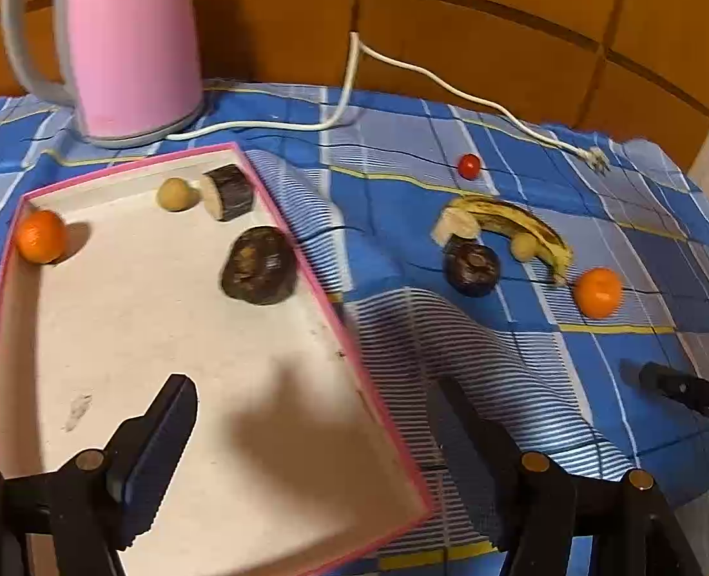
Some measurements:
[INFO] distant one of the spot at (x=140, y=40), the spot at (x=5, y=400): spot at (x=140, y=40)
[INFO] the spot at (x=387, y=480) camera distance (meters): 0.174
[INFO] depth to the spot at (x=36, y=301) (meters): 0.201
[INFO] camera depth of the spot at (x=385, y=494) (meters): 0.170
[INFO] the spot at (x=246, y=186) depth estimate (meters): 0.263
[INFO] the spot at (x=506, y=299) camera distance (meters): 0.281
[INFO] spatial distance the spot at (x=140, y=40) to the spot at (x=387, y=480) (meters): 0.382
